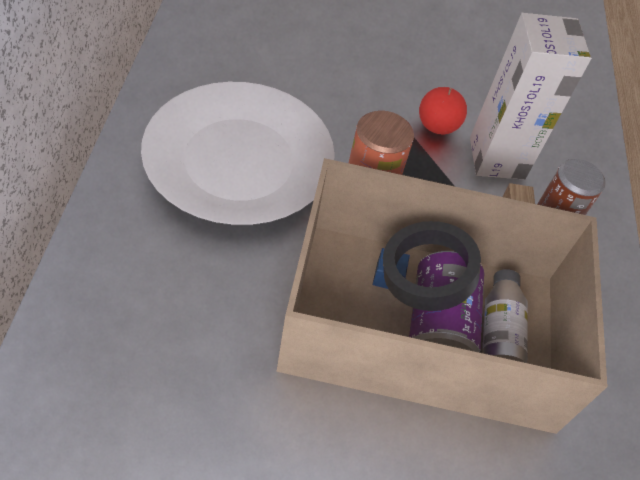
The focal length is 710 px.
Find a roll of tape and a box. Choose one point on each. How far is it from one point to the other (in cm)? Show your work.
Roll of tape: at (436, 294), depth ≈ 70.5 cm
Box: at (528, 94), depth ≈ 82.1 cm
Gap in the image plane ≈ 25.6 cm
Depth gap = 82.1 - 70.5 = 11.6 cm
Straight-line distance = √(gap in the image plane² + depth gap²) = √(25.6² + 11.6²) = 28.1 cm
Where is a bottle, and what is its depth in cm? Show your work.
Location: (506, 318)
Edges: (484, 314), (527, 316)
Apparent size = √((527 - 484)² + (316 - 314)²) = 43 px
True size ≈ 4.5 cm
Depth = focal length × true size / apparent size = 710 × 4.5 / 43 = 74.3 cm
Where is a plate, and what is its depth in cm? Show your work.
Location: (236, 152)
Edges: (141, 153), (333, 153)
Apparent size = 333 - 141 = 192 px
True size ≈ 23.9 cm
Depth = focal length × true size / apparent size = 710 × 23.9 / 192 = 88.4 cm
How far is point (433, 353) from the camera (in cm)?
65.2
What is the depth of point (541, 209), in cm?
75.8
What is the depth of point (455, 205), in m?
0.778
